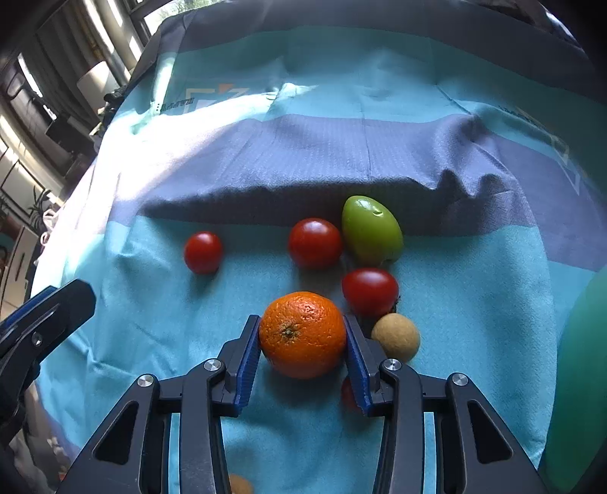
1. Would the small orange at <302, 328> have a smaller row number than the green fruit at <371, 232> in an image array where row 0 is the top?
No
2. After rotating the image 180 degrees, would the small orange at <302, 328> be shown lower than the green fruit at <371, 232>?
No
